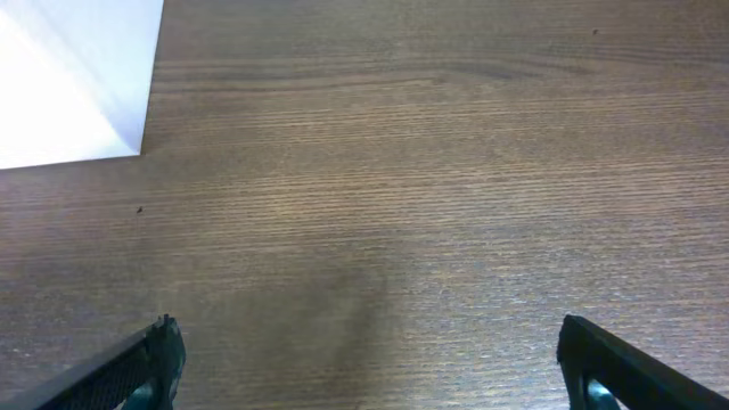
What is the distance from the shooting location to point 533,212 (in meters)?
0.19

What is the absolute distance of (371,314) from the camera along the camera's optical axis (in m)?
0.17

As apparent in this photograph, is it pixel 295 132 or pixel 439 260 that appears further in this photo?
pixel 295 132

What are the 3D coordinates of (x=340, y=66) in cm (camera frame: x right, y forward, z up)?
(-1.4, 23.8, 8.8)

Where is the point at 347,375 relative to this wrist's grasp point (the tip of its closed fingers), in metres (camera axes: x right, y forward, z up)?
(-0.005, 0.063, -0.039)

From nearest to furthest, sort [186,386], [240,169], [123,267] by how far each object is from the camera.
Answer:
[186,386], [123,267], [240,169]

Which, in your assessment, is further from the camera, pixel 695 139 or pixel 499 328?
pixel 695 139

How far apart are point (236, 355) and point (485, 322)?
0.369 feet

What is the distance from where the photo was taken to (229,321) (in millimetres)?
167

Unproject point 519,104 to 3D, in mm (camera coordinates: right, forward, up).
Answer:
(97, 225, 61)

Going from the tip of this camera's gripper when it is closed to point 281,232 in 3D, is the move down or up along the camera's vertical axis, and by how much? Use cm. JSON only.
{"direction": "up", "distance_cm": 2.0}

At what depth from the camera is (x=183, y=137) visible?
21.2cm

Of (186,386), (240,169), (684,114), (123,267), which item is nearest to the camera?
(186,386)

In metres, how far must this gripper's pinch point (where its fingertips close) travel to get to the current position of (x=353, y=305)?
0.08

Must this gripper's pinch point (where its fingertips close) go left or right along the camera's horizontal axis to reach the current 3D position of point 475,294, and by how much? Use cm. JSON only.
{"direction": "right", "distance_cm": 5.4}

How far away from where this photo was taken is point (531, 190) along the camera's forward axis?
0.651 feet

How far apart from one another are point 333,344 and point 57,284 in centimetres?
13.5

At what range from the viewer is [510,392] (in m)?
0.16

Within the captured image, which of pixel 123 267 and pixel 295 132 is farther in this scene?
pixel 295 132

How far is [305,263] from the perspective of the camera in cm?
18.0

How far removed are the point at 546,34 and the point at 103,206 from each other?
295 millimetres

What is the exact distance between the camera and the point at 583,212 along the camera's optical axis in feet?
0.63

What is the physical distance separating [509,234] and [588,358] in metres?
0.11

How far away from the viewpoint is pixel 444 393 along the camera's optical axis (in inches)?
6.11

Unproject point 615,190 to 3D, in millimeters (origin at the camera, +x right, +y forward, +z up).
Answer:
(138, 199, 7)

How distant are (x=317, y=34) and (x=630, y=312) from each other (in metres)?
0.24

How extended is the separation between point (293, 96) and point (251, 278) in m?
0.11
